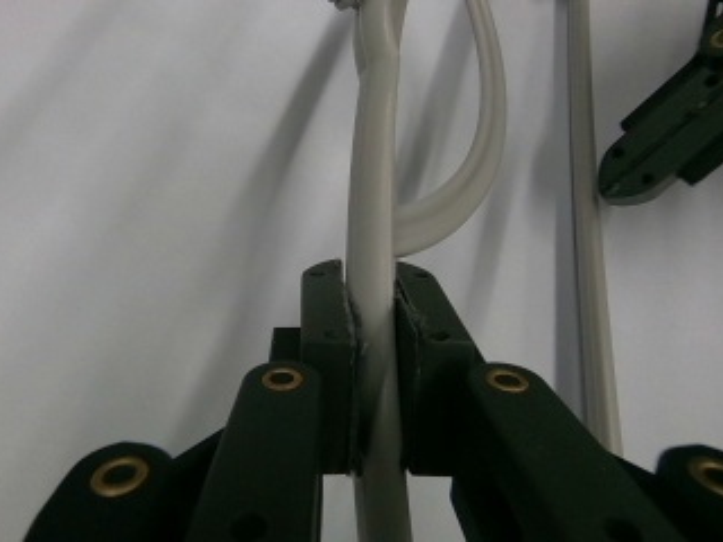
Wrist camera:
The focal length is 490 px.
> How far back is point (x=588, y=213) relative to point (x=416, y=394), as seen by the camera? Reply in plain English.
The distance from the camera to point (x=588, y=213) minus the distance to point (x=416, y=394) comes out to 10.1cm.
> How far back is point (x=10, y=175) relative to point (x=674, y=488), as seen by the camera? Reply in plain English.
The distance from the camera to point (x=10, y=175) minus the distance to point (x=674, y=488) comes out to 10.9cm.
> How far back is point (x=455, y=68) relative to point (x=55, y=206), as seen by the camera? Reply in plain English.
The distance from the camera to point (x=455, y=68) minus the distance to point (x=55, y=206) comes out to 4.4cm.
> i need the depth for point (x=247, y=156)
Reply in plain English.
The range from the camera to point (x=247, y=156) is 17.9cm.
